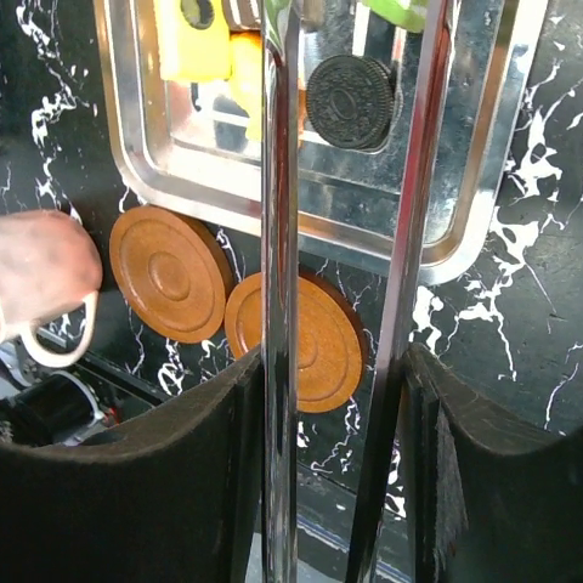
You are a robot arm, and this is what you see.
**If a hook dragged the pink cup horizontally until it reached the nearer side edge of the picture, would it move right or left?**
Left.

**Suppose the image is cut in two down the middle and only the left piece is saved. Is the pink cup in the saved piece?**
Yes.

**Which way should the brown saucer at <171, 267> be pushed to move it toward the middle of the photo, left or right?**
Right.

